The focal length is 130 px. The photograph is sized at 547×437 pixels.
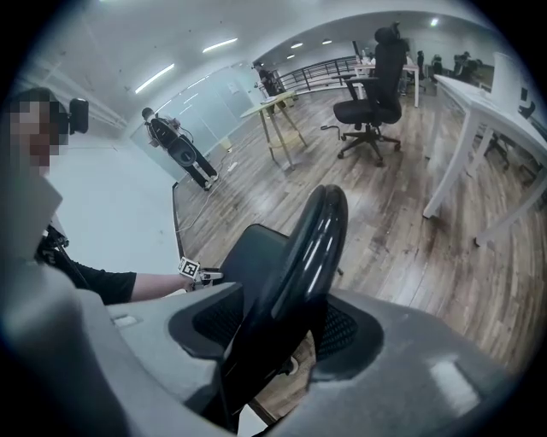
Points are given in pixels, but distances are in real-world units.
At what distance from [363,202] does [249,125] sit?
14.022 feet

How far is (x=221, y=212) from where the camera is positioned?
1536 mm

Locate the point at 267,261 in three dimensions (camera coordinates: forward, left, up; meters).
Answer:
(0.488, 0.033, -0.160)

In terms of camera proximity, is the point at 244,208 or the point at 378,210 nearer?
the point at 378,210

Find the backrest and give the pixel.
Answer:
(312, 247)

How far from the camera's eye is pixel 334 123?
1576mm

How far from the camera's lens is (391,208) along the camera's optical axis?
71.0 centimetres

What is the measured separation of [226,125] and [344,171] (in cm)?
466.6

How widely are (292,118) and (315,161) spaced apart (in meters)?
1.857

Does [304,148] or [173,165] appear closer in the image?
[304,148]

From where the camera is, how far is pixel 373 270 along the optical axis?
606 millimetres

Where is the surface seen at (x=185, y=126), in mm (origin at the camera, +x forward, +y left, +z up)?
(3098, 2860, 2990)

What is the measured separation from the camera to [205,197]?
1977 millimetres

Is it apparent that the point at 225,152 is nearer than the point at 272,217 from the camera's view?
No

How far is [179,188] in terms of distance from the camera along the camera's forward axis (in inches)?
127.21

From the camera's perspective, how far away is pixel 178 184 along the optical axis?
11.655 feet

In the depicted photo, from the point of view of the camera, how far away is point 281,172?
1421 millimetres

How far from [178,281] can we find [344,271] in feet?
2.757
